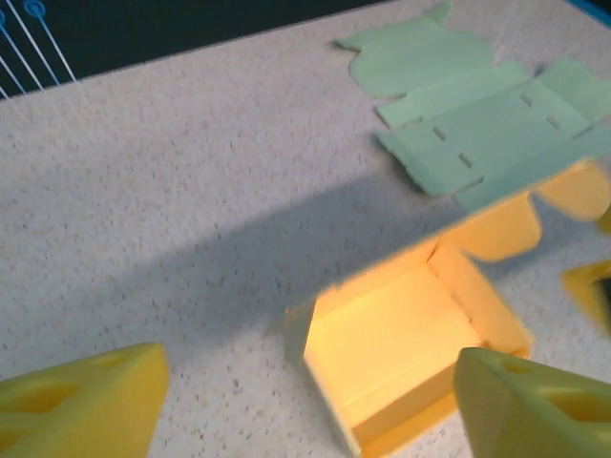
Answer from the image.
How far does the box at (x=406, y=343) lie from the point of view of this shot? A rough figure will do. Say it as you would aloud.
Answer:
three hundred millimetres
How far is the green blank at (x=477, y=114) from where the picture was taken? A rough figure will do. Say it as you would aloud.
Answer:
four hundred forty-eight millimetres
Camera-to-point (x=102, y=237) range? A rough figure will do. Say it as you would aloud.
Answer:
three hundred thirty-seven millimetres
